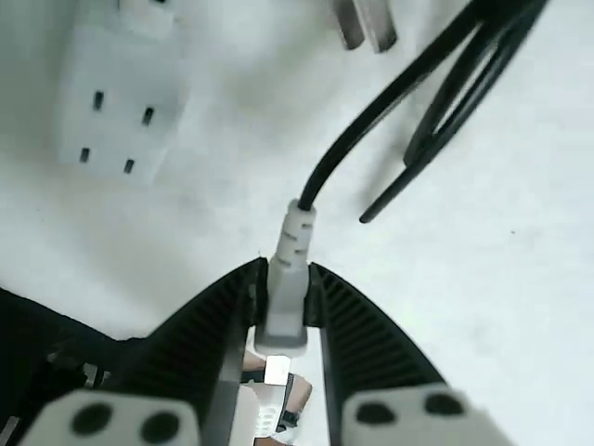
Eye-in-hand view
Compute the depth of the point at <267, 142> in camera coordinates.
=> 13.5 cm.
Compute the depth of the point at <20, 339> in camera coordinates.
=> 22.1 cm.
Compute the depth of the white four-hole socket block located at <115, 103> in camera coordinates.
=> 10.5 cm.
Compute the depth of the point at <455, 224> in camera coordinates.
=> 14.9 cm.
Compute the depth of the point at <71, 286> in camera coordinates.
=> 21.2 cm.
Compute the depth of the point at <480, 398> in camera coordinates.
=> 24.0 cm.
